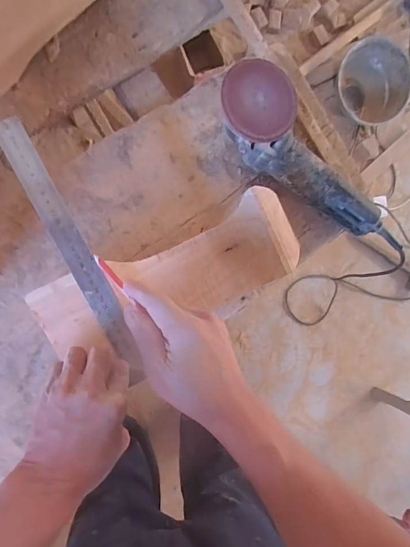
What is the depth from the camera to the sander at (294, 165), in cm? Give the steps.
Opposite edges: (268, 61), (401, 255)
Physical size parallel to the image plane: about 33.2 cm
Size in pixels = sqrt((401 - 268)^2 + (255 - 61)^2) = 235 px
Focal length: about 360 px
Distance = focal length * physical size / size in pixels = 360 * 33.2 / 235 = 50.9 cm
